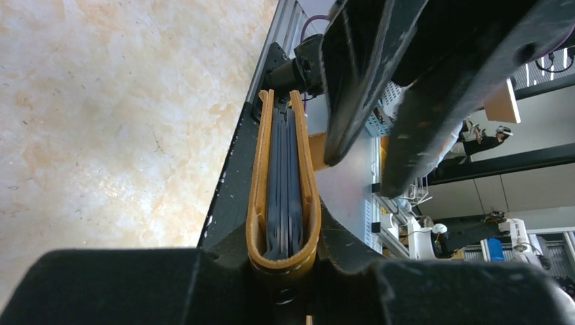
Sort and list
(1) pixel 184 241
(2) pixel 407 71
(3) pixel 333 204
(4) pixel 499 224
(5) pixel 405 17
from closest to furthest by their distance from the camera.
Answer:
(5) pixel 405 17
(2) pixel 407 71
(1) pixel 184 241
(3) pixel 333 204
(4) pixel 499 224

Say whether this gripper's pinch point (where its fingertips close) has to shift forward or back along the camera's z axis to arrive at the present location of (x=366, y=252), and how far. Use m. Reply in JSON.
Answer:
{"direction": "back", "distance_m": 0.067}

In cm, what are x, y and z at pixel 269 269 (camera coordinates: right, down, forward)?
(-0.5, 2.3, 6.2)

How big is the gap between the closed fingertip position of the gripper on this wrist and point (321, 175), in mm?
484

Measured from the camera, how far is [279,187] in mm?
81

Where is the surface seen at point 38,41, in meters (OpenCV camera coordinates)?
(-0.225, -0.107, 0.257)

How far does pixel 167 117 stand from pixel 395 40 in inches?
11.92

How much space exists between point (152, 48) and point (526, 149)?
15.850ft

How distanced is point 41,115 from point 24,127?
0.056 feet

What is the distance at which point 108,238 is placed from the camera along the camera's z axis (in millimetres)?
269

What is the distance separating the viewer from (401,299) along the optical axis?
39 mm

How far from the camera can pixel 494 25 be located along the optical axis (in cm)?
11.7

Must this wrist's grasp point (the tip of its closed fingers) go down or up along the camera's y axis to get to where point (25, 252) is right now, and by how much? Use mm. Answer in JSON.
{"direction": "down", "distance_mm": 49}

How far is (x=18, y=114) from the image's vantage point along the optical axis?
235 millimetres

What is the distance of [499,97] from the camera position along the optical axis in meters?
0.918

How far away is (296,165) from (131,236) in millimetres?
266

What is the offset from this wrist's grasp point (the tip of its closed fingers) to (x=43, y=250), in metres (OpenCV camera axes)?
(-0.197, 0.050, 0.080)

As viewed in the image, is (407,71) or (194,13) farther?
(194,13)

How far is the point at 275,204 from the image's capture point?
76 mm

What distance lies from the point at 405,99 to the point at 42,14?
0.324m

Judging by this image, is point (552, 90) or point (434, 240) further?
point (552, 90)

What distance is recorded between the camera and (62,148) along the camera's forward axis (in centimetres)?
25.4

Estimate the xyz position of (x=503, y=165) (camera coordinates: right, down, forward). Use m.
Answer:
(2.896, 0.041, 3.978)

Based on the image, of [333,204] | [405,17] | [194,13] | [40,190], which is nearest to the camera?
[405,17]

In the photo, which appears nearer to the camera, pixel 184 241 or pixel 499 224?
pixel 184 241

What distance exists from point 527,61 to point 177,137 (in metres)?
0.335

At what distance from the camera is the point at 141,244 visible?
0.961 ft
